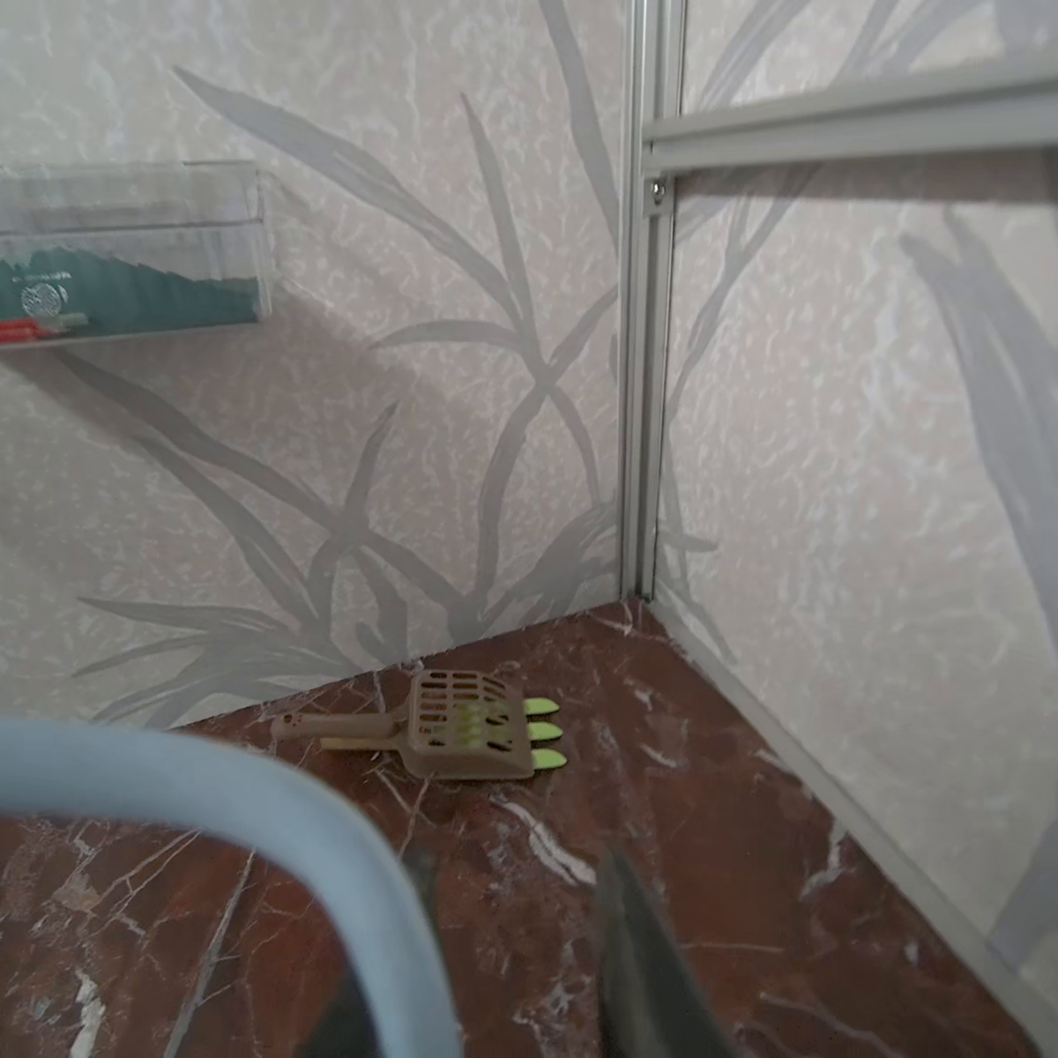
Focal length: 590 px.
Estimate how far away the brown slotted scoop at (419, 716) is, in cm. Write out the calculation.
Physical span ≈ 7.7 cm
Endpoints: (418, 776), (421, 672)
Span in the image = sqrt((421 - 418)^2 + (776 - 672)^2) = 104 px
Depth = focal length * physical span / span in the image = 590 * 7.7 / 104 = 43.7 cm
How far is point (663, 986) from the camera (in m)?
0.066
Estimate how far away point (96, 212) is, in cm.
39.6
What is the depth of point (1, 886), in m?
0.405
